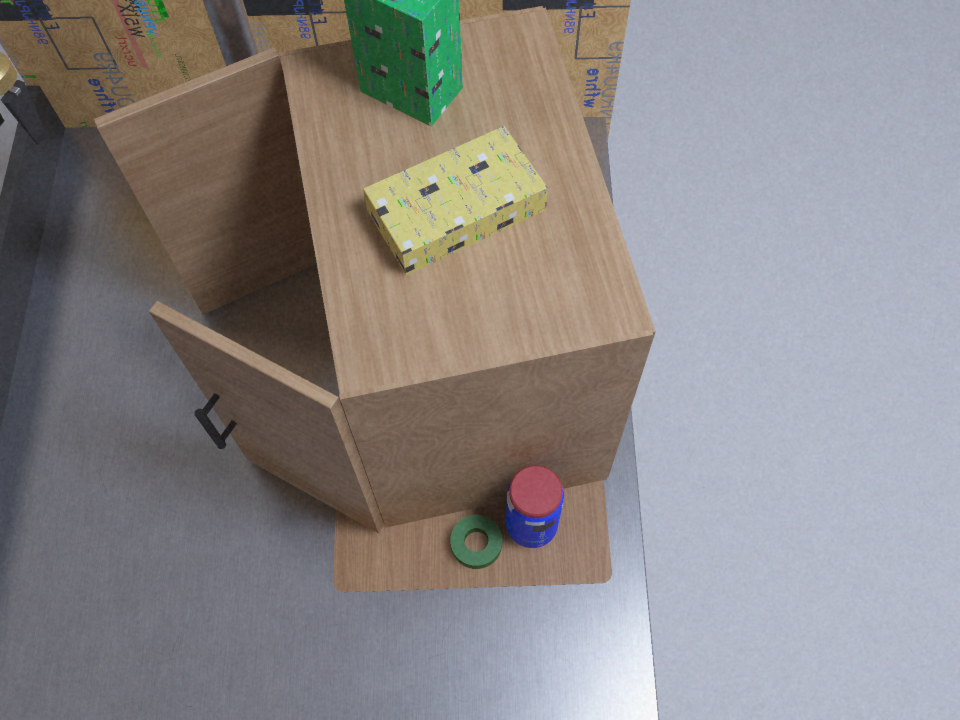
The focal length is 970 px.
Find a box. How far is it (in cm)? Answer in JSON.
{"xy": [455, 199], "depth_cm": 97.0}
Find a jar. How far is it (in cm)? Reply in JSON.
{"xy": [534, 506], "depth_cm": 117.2}
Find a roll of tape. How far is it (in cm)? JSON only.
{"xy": [469, 528], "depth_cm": 129.0}
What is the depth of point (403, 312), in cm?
96.1
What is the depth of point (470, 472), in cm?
118.8
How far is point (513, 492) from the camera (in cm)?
118.0
